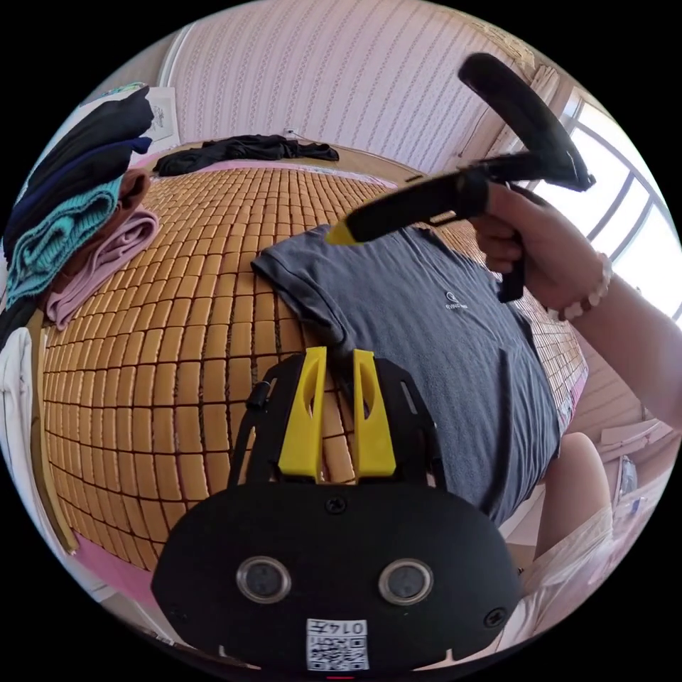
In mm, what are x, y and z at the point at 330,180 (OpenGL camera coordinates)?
(-40, 512, -482)

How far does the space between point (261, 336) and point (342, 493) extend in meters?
0.163

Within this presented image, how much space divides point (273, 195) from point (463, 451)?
54.4 centimetres

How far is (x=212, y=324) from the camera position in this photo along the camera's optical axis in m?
0.174

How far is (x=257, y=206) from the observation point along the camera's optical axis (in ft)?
0.979

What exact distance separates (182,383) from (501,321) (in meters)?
0.516

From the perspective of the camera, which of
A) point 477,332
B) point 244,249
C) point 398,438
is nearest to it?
point 398,438

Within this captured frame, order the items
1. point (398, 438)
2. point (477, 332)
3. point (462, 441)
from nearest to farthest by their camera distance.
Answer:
1. point (398, 438)
2. point (462, 441)
3. point (477, 332)

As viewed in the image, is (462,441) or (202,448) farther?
(462,441)

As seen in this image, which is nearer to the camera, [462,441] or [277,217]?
[462,441]

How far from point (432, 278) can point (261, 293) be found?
284 mm

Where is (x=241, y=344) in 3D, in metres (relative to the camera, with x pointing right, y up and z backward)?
(-0.095, 0.003, -0.172)

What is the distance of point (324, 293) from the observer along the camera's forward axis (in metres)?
0.221

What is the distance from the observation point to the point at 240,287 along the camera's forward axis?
20.5 cm

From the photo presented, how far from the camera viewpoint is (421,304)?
274 millimetres

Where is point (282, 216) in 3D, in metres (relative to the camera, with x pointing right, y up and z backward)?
(-0.107, 0.229, -0.294)

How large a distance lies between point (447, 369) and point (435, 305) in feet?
0.353

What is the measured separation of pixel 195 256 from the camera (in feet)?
0.680

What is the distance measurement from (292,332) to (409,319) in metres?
0.150

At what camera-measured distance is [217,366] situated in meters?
0.156

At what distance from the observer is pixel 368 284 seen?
263 millimetres

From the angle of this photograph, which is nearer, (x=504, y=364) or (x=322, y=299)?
(x=322, y=299)

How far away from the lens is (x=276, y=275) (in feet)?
0.712
